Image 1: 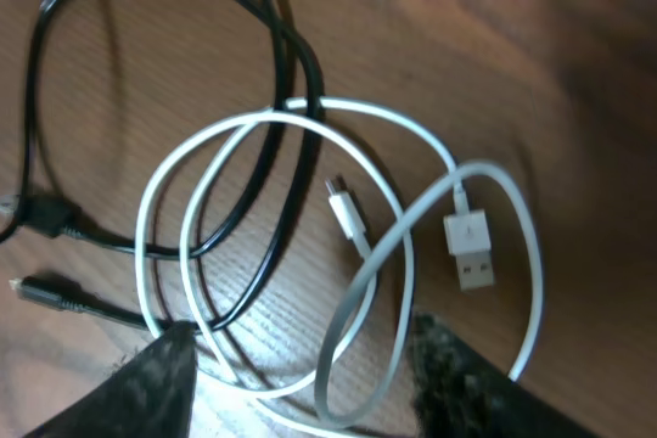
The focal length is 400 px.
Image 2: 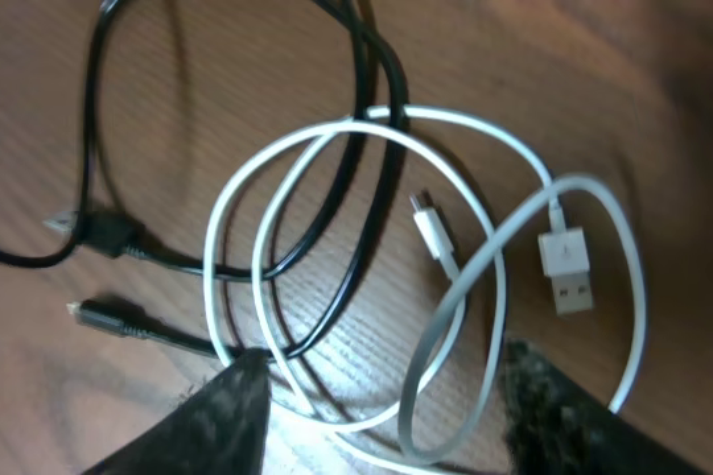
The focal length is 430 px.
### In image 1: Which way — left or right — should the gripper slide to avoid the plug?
left

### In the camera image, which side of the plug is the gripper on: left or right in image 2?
left

